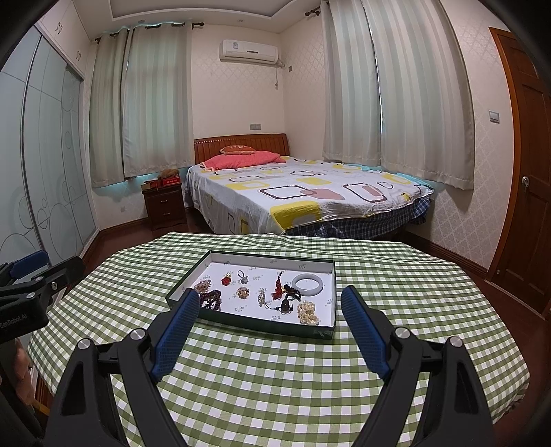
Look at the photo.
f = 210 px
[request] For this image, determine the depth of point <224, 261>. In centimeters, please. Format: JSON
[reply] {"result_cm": 55.8}
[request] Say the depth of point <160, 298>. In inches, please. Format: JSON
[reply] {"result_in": 16.8}
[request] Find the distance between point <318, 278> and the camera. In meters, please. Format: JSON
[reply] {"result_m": 0.463}
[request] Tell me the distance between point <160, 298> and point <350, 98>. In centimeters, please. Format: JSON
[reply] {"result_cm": 221.4}
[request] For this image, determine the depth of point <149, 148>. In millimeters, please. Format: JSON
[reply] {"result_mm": 2057}
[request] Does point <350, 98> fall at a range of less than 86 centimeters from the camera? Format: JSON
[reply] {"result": false}
